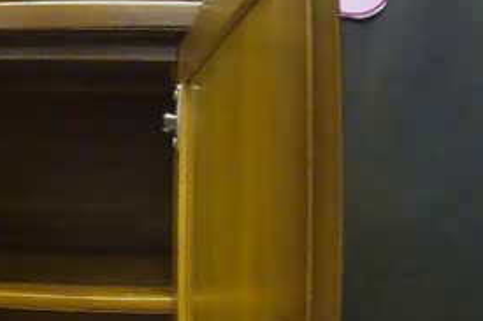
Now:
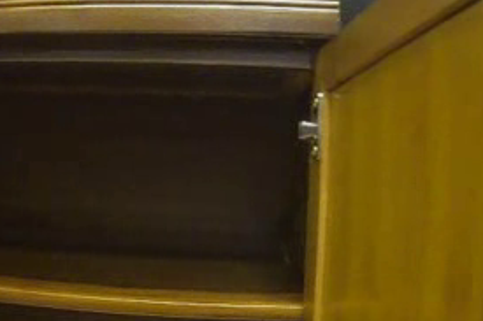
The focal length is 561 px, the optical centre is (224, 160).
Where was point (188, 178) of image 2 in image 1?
[84, 174]
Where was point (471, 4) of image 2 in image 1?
out of view
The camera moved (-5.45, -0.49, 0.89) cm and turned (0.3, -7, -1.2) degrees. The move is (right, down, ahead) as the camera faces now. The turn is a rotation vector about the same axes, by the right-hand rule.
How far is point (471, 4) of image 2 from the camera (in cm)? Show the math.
In image 1: out of view, so can't triangulate
Depth: about 20.2 cm
